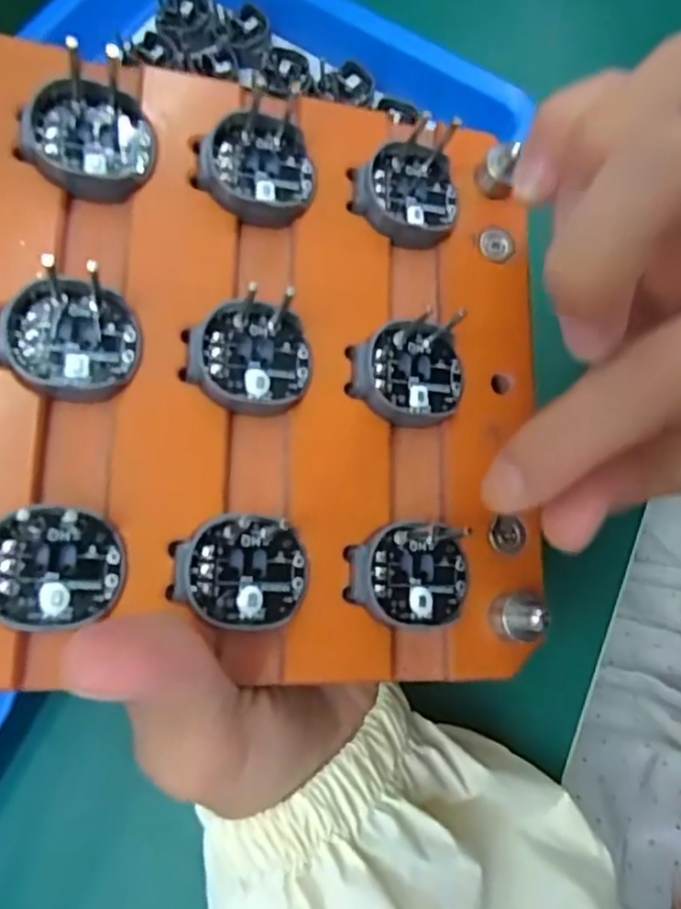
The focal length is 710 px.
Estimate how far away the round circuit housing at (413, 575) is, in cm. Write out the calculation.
Edges: (348, 575), (469, 575)
Physical size: about 3.0 cm
Size in pixels = 469 - 348 = 121 px
Depth = focal length * physical size / size in pixels = 710 * 3.0 / 121 = 17.6 cm
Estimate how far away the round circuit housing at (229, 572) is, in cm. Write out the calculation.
Edges: (168, 586), (307, 586)
Physical size: about 3.2 cm
Size in pixels = 307 - 168 = 139 px
Depth = focal length * physical size / size in pixels = 710 * 3.2 / 139 = 16.3 cm
